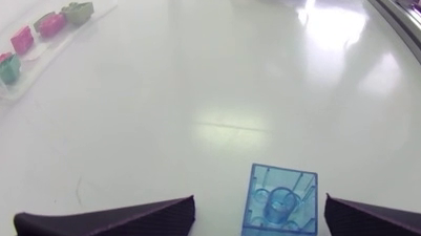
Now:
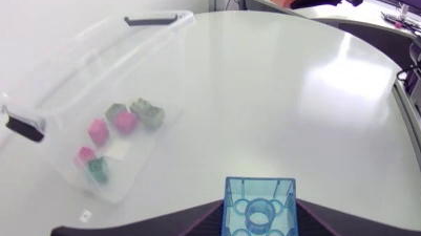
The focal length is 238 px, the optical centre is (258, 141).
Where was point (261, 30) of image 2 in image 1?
out of view
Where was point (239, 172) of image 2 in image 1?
[169, 41]
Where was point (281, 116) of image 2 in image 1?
[233, 0]
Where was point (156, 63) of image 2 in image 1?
out of view
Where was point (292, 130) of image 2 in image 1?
[245, 9]
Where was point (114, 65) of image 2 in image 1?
out of view
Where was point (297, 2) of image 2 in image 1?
out of view
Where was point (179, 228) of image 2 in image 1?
on the gripper
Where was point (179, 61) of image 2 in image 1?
out of view
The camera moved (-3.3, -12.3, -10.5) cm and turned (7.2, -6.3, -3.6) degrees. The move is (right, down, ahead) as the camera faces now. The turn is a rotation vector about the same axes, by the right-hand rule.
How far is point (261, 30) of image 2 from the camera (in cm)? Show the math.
In image 1: out of view, so can't triangulate
Estimated depth ≈ 77.1 cm
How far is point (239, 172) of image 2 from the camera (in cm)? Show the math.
In image 1: (169, 41)
Lens distortion: too large to triangulate
Estimated depth ≈ 34.0 cm
